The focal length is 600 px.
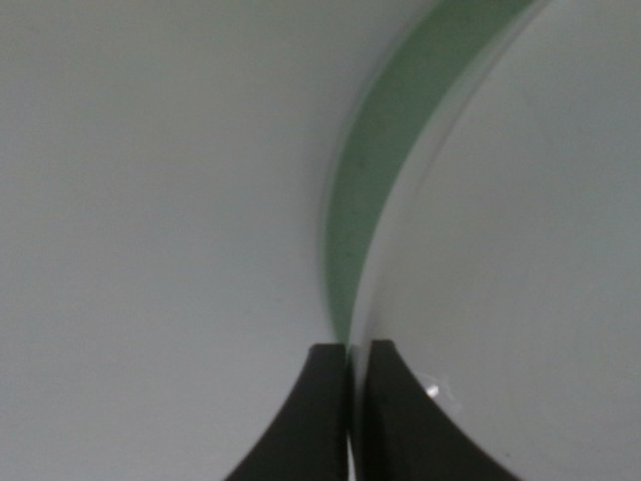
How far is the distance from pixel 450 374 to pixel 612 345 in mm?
44

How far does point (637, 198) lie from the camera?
0.137 meters

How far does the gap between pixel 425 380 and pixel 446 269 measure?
0.027 meters

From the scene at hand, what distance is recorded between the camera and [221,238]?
0.613 ft

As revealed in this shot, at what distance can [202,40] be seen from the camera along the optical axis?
0.174 metres

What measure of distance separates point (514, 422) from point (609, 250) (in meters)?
0.048

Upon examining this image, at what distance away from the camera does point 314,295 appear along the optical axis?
0.194 meters

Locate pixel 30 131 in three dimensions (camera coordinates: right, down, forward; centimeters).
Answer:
(-8.2, -3.1, 17.3)

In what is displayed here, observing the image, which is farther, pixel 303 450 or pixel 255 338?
pixel 255 338

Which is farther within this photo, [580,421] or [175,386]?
[175,386]

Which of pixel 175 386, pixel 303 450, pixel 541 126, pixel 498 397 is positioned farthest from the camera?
pixel 175 386

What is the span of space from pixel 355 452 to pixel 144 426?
11.1 centimetres

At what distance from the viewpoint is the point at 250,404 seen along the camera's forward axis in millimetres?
206

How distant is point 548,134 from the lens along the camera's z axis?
0.414 ft

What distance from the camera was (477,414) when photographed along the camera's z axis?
0.146 metres

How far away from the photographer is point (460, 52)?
0.586ft

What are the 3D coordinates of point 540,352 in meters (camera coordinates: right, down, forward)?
(0.053, 0.027, 0.145)

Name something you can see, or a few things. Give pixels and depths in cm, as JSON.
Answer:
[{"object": "white bowl", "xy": [594, 241], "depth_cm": 13.8}]
